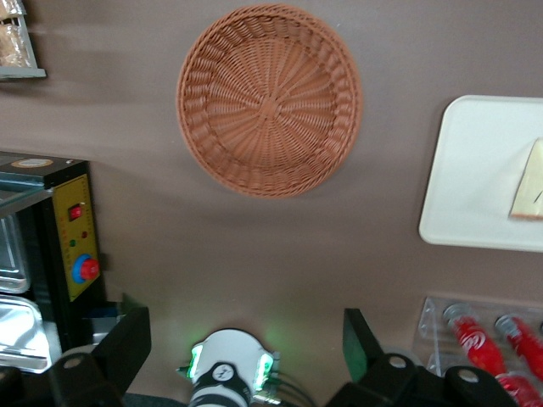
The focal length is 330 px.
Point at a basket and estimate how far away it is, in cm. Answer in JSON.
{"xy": [270, 92], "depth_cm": 54.5}
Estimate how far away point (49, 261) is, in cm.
56.6
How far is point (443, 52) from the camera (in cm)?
50.9
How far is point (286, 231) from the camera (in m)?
0.647
